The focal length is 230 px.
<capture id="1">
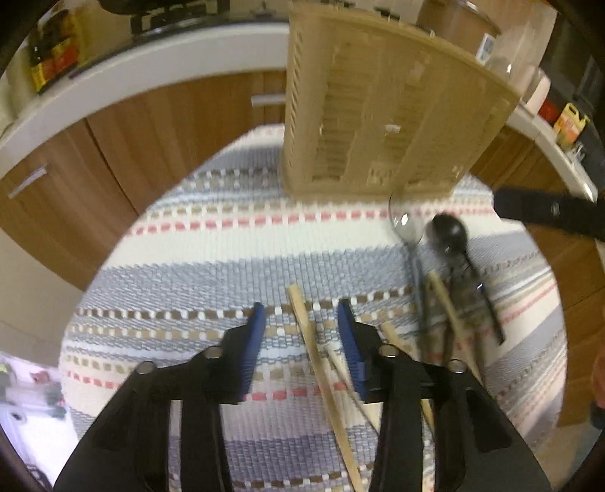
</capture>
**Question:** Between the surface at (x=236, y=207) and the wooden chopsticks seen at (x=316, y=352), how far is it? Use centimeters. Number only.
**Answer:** 12.5

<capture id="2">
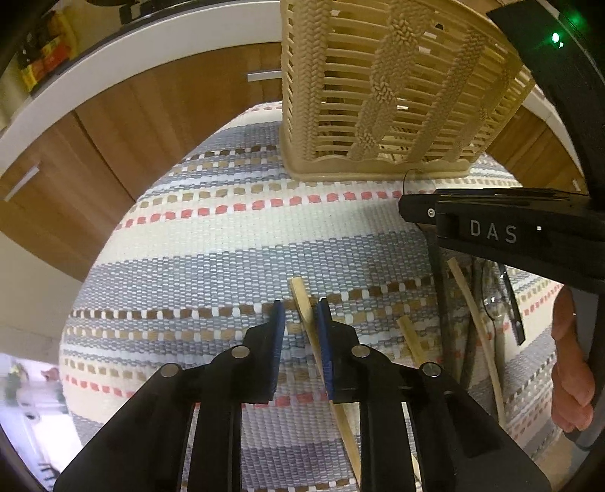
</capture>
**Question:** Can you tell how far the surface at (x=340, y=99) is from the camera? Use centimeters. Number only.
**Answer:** 10.5

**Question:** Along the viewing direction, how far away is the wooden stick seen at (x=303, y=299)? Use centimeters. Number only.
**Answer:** 13.2

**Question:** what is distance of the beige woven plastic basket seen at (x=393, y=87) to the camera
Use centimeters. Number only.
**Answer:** 9.5

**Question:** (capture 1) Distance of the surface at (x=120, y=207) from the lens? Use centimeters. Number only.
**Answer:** 31.6

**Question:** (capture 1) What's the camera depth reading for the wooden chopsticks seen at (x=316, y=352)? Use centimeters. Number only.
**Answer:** 13.7

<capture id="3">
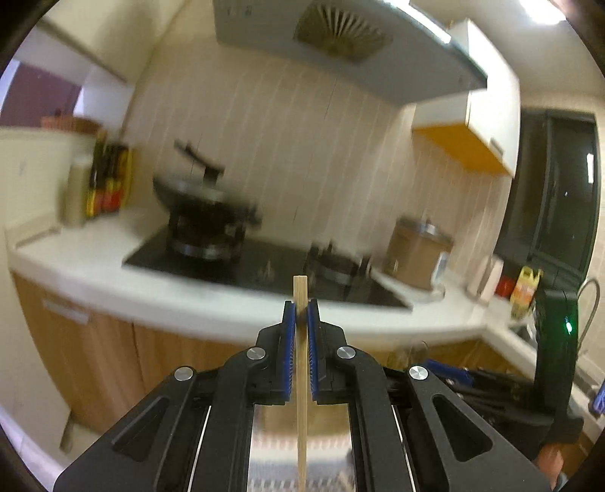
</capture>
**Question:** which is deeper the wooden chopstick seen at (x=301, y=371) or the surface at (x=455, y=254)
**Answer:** surface at (x=455, y=254)

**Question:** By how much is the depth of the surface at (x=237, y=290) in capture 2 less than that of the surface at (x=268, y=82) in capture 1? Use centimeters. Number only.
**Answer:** 8.9

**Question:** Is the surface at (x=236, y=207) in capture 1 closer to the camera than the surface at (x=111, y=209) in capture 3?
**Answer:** yes

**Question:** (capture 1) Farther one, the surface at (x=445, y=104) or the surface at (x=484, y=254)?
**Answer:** surface at (x=484, y=254)

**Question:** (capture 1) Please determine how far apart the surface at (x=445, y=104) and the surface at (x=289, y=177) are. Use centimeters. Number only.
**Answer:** 13.0

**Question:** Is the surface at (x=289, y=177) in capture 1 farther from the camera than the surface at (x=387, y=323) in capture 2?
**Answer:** yes

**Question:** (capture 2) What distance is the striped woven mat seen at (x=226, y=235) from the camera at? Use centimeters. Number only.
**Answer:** 14.7

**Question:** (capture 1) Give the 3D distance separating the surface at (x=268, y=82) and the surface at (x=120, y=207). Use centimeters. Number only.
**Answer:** 32.2

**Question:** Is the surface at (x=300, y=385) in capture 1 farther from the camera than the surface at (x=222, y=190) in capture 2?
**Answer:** no

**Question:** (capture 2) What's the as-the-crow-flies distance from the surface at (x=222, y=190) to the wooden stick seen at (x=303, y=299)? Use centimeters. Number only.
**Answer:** 9.7

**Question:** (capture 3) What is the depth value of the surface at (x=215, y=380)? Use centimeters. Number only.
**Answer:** 6.5

